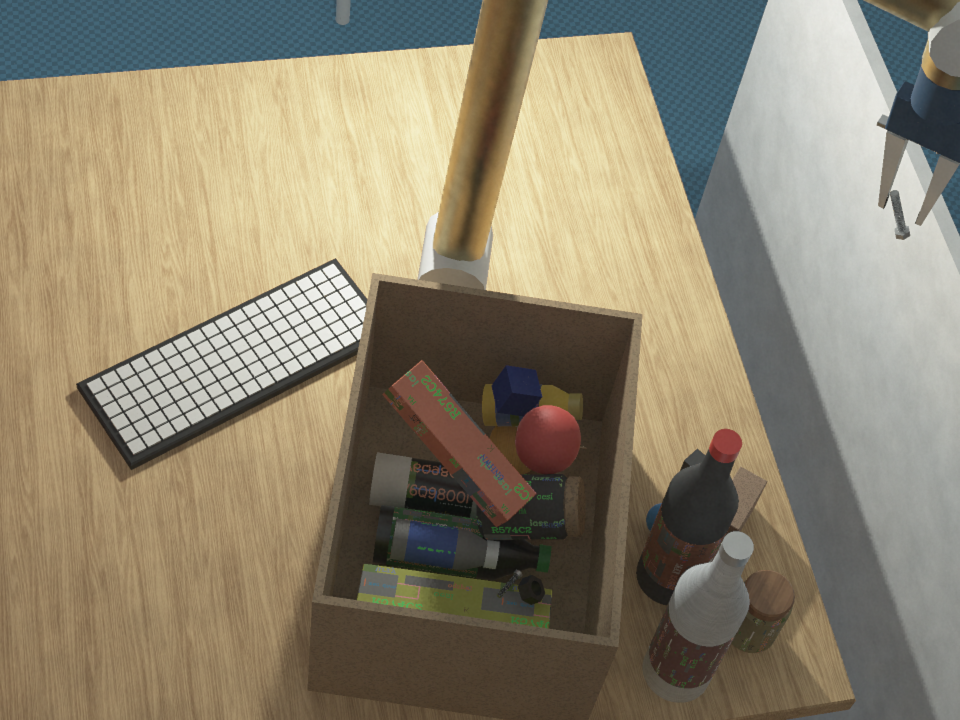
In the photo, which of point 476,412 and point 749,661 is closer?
point 749,661

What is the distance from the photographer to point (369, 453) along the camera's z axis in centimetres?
201.9

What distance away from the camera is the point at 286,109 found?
2299 mm

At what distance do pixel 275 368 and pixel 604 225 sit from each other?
484 millimetres

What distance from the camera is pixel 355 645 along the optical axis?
5.723 ft

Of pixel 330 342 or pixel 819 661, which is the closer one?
pixel 819 661

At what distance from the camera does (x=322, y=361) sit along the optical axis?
207.0cm

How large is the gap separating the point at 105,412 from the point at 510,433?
18.45 inches

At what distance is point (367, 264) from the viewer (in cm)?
217.3

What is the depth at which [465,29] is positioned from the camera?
11.546ft

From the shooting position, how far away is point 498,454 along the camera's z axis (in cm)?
180.3

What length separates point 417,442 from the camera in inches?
80.09

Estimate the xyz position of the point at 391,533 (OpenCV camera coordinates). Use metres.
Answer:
(-0.097, 0.190, 1.895)

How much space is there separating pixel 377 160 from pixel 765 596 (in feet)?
2.59

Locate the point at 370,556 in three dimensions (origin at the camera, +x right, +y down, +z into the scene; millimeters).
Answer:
(-123, 221, 1946)

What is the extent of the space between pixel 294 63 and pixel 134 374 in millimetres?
545

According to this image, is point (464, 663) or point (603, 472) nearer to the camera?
point (464, 663)
